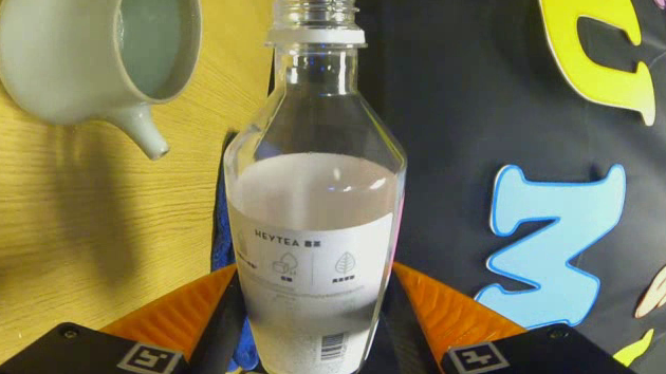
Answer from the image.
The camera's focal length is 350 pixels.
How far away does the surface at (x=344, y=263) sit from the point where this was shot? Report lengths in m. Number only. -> 0.098
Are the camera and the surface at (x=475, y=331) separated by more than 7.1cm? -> Yes
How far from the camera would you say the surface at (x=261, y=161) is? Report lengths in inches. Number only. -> 3.7
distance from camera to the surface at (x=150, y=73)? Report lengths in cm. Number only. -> 11.2
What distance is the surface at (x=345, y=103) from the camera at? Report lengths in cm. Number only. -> 9.9
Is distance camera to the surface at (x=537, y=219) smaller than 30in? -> Yes
